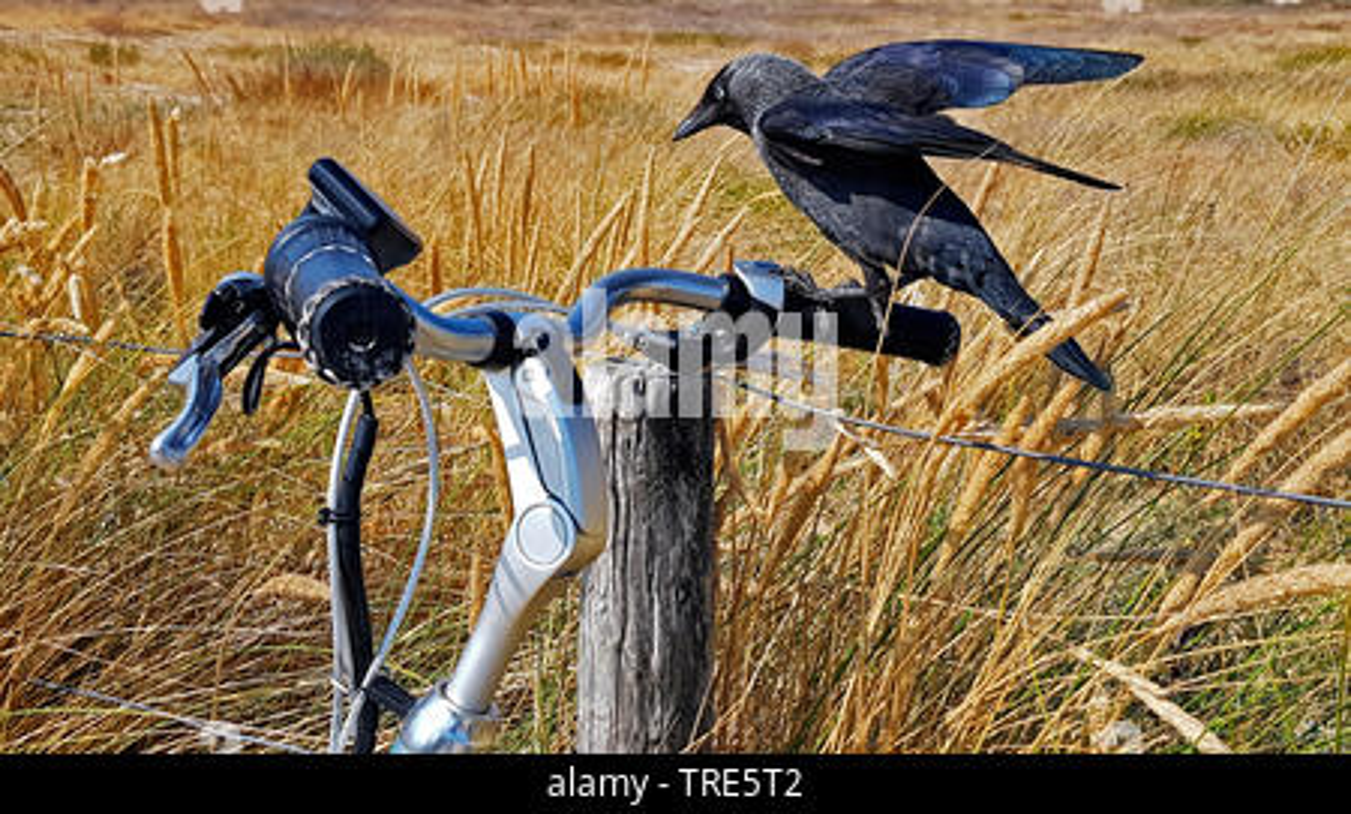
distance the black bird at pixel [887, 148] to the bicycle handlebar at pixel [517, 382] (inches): 13.9
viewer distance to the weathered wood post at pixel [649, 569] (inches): 47.4
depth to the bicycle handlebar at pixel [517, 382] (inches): 37.7
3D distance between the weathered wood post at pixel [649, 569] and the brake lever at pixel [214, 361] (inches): 15.0
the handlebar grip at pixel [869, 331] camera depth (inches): 46.8
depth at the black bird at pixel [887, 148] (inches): 47.3
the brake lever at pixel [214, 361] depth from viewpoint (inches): 35.4
